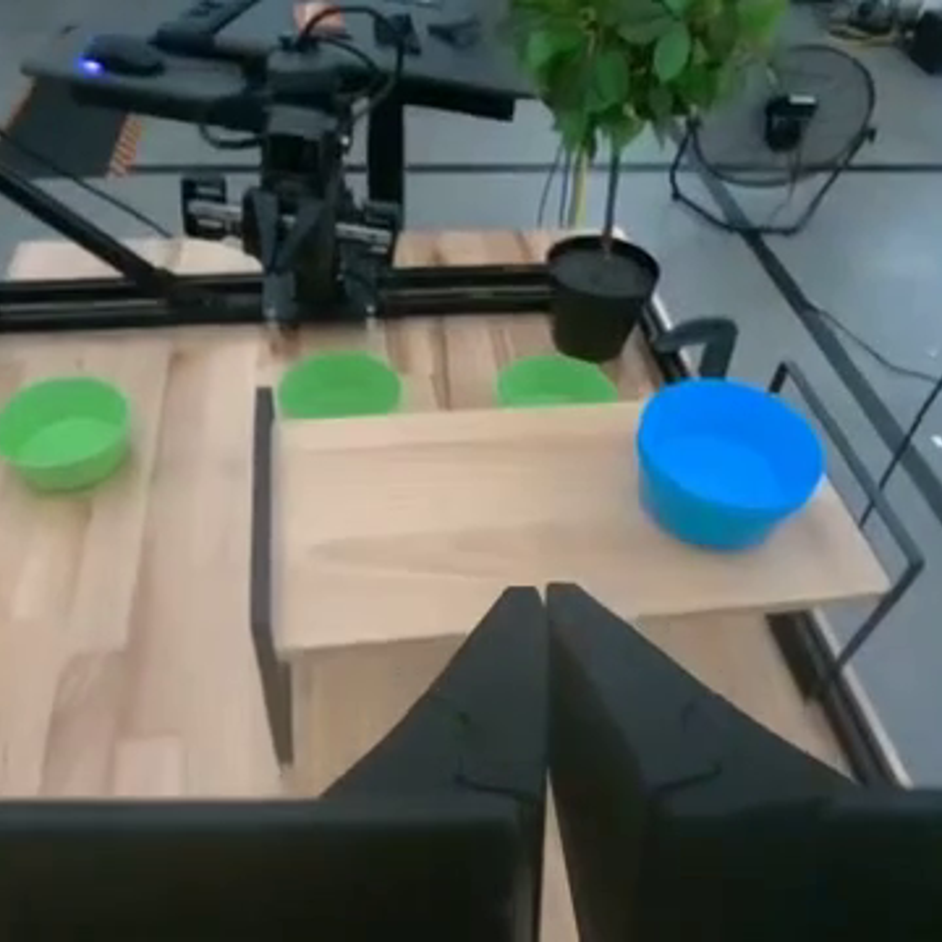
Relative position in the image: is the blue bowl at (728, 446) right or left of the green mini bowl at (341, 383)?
right
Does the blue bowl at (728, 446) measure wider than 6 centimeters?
yes
